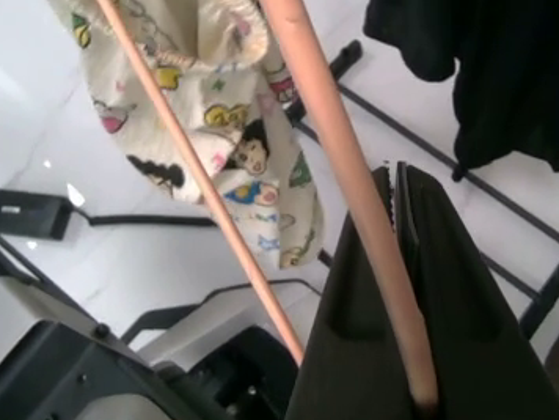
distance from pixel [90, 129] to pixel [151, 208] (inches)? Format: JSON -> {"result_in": 10.9}
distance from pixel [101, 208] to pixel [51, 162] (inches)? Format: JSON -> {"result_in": 7.3}
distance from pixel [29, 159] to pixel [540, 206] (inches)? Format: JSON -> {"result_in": 48.4}
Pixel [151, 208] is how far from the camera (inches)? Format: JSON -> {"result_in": 49.0}
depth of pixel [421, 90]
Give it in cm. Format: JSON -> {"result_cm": 124.0}
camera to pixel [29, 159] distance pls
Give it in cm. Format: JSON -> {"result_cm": 132.5}
